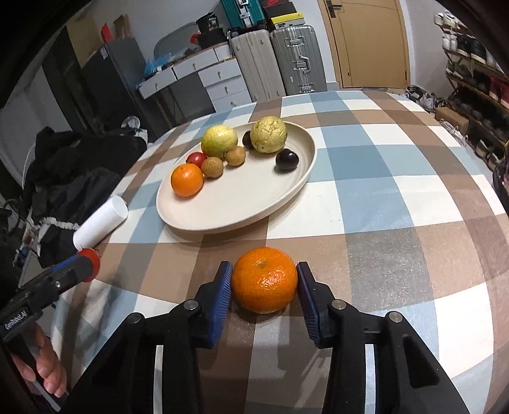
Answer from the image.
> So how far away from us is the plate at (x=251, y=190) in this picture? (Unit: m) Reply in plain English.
From where the picture was taken, the plate at (x=251, y=190) is about 0.206 m away.
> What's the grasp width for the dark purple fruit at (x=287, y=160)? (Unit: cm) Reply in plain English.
The real-world width of the dark purple fruit at (x=287, y=160) is close to 2.4 cm.
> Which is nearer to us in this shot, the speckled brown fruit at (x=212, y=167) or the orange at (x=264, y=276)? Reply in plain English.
Between the speckled brown fruit at (x=212, y=167) and the orange at (x=264, y=276), the lens is nearest to the orange.
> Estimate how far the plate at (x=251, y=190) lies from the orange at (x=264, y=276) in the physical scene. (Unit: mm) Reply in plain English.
The segment joining the orange at (x=264, y=276) and the plate at (x=251, y=190) has a length of 122 mm.
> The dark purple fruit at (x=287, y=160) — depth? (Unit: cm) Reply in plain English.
Seen from the camera, the dark purple fruit at (x=287, y=160) lies at a depth of 19.6 cm.
